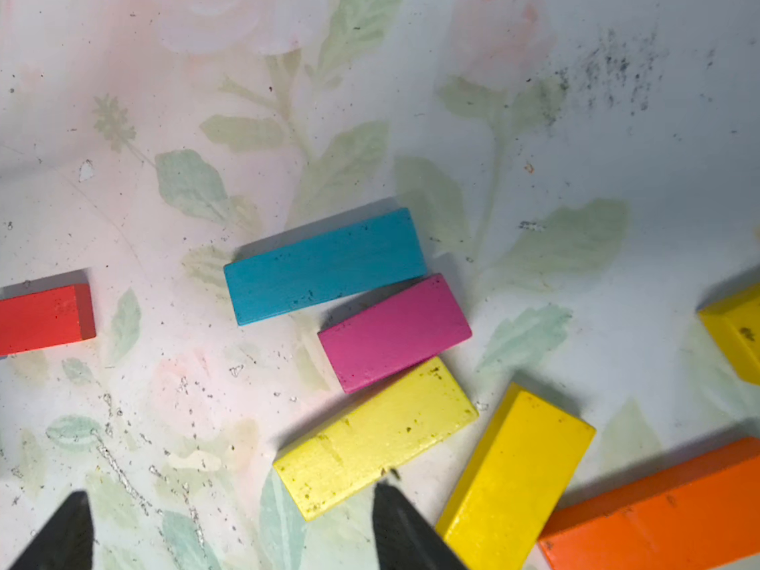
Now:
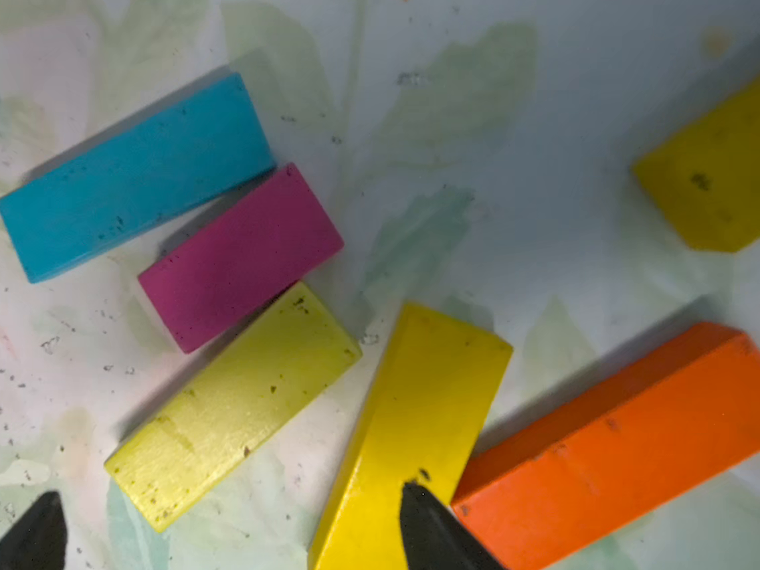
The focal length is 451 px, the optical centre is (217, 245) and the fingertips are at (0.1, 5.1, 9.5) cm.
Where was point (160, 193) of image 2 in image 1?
[342, 279]
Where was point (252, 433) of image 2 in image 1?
[389, 459]
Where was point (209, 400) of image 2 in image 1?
[359, 429]
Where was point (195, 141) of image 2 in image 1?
[372, 248]
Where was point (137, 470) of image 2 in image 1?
[298, 471]
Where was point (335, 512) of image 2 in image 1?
[446, 531]
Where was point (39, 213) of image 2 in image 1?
[253, 279]
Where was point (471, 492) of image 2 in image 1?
[555, 533]
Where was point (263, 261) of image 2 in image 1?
[412, 337]
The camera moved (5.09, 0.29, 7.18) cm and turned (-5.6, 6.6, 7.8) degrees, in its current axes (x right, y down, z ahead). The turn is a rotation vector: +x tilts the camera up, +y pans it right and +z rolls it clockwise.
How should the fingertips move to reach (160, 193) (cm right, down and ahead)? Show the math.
Match in image 1: (342, 279)
Lens distortion: small
Corrected for the turn = (342, 279) rotated by (5.6, -6.6, -7.8) degrees = (288, 221)
Shift in x = 288 − 160 = 128 px
Pixels from centre = 288 − 217 = 71 px
Depth = (focal length × move right − pixels from centre × move ahead) / shift = (451 × 5.09 − 71 × 7.18) / 128 = (2295.59 − 509.78) / 128 = 1785.81 / 128 = 14.0 cm
Right of the camera = (x − centre x) × depth / focal length = (160 − 217) × 14.0 / 451 = -1.8 cm
Down from the camera = (y − centre y) × depth / focal length = (193 − 245) × 14.0 / 451 = -1.6 cm
From the fingertips = (right, down, depth) − fingertips = (-1.8, -1.6, 14.0) − (0.1, 5.1, 9.5) = (-1.9, -6.7, 4.5) cm
Between the fingers? no
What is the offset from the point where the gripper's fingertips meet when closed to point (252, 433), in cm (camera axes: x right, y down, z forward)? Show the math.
Match in image 1: (389, 459)
Lens distortion: small
Corrected for the turn = (389, 459) rotated by (5.6, -6.6, -7.8) degrees = (349, 381)
Shift in x = 349 − 252 = 97 px
Pixels from centre = 349 − 217 = 132 px
Depth = (focal length × move right − pixels from centre × move ahead) / shift = (451 × 5.09 − 132 × 7.18) / 97 = (2295.59 − 947.76) / 97 = 1347.83 / 97 = 13.9 cm
Right of the camera ≈ 1.1 cm
Down from the camera ≈ 5.4 cm
From the fingertips = (right, down, depth) − fingertips = (1.1, 5.4, 13.9) − (0.1, 5.1, 9.5) = (1.0, 0.3, 4.4) cm
Between the fingers? no
